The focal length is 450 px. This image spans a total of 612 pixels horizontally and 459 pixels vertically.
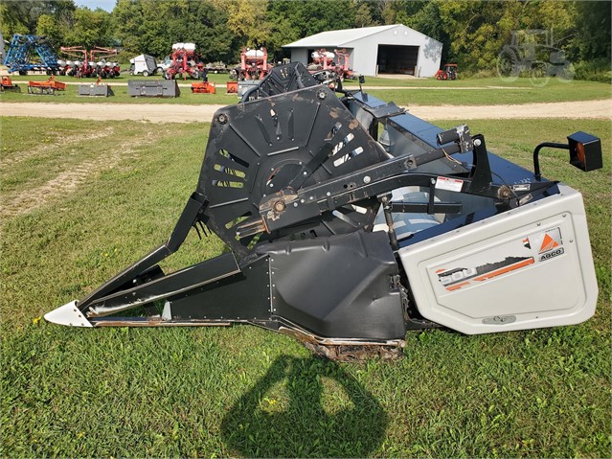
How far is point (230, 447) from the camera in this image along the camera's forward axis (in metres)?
2.40

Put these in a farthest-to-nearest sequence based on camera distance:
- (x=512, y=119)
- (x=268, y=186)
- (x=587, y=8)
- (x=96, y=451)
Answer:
(x=587, y=8), (x=512, y=119), (x=268, y=186), (x=96, y=451)

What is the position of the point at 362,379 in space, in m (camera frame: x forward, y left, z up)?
(2.79, -0.35, -0.93)

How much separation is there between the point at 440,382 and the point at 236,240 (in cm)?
157

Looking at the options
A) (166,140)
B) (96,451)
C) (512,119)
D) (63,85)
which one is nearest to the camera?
(96,451)

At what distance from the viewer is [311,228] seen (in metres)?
2.89

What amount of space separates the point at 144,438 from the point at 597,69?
35.9 metres

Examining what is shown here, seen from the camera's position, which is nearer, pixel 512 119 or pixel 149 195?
pixel 149 195

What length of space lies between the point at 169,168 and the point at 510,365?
22.3 ft

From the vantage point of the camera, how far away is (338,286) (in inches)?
106

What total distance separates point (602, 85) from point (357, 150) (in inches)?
1179

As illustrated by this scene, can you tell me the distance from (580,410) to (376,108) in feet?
9.61

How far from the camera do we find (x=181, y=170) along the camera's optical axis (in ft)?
25.9

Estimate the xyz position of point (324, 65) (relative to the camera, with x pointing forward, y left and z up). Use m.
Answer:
(28.31, -1.15, 10.33)

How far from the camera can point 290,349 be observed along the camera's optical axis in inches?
121

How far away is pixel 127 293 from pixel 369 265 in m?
1.57

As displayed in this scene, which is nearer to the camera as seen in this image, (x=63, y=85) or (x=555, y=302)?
(x=555, y=302)

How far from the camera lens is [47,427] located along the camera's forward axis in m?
2.48

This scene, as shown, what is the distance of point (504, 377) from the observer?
282cm

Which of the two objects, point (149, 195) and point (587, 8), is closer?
point (149, 195)

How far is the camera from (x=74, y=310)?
312cm

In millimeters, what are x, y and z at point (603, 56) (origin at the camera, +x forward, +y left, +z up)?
(29703, -19701, 11466)

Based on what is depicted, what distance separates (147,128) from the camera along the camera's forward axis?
13.0m
